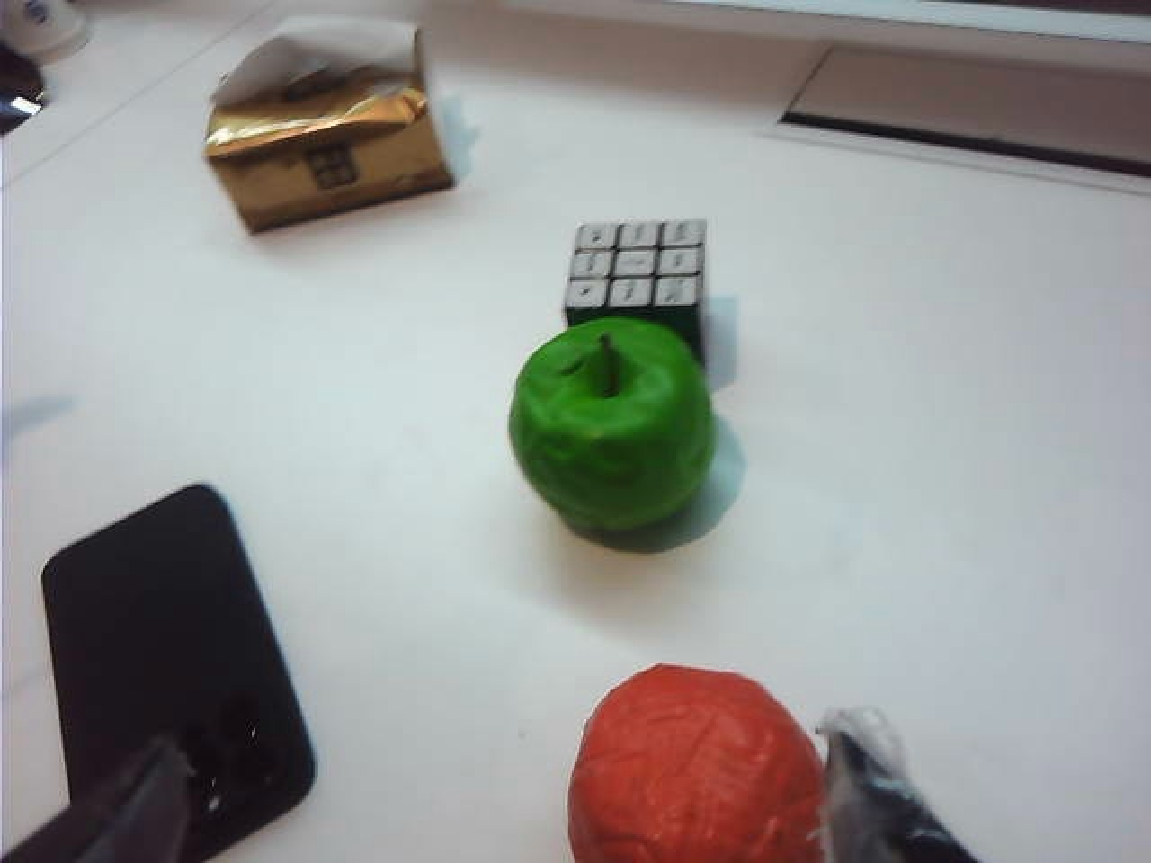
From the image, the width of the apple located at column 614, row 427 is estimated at 74 millimetres.
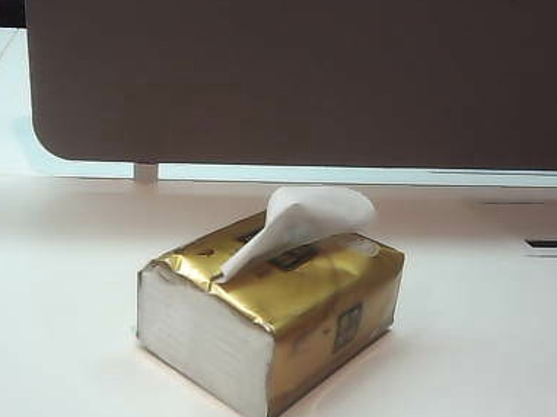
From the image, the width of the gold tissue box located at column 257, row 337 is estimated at 134 millimetres.
